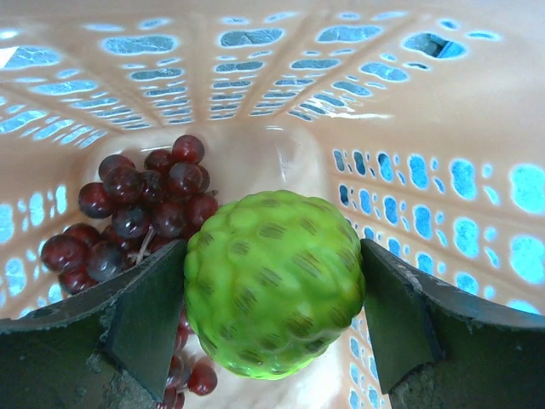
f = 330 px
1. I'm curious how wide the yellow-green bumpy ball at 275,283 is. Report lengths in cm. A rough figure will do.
Approximately 6 centimeters
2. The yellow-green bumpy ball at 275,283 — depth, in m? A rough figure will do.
Approximately 0.10 meters
